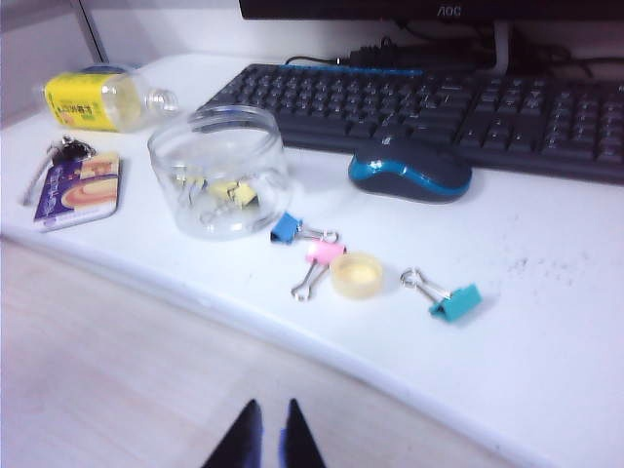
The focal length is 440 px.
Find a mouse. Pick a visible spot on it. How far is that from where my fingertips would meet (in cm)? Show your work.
Where the fingertips would meet: pixel (276, 405), depth: about 9.6 cm
Mouse: pixel (412, 170), depth: about 33.2 cm
Ahead = object depth - fingertip depth = 33.2 - 9.6 = 23.6 cm
Right of the fingertips: about 8.0 cm
Down from the fingertips: about -8.4 cm
Straight-line distance = sqrt(ahead^2 + right^2 + down^2) = sqrt(23.6^2 + 8.0^2 + (-8.4)^2) = 26.3 cm
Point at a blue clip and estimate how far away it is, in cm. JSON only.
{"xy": [289, 229], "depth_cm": 32.6}
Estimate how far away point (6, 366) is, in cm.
33.4
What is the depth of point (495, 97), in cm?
41.6
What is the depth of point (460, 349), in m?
0.235
